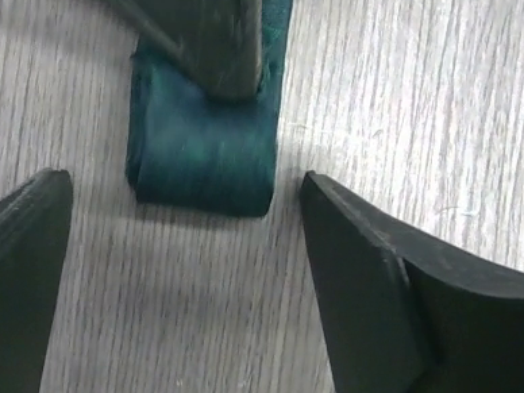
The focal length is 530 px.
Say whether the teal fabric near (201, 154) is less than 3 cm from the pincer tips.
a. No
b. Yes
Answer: b. Yes
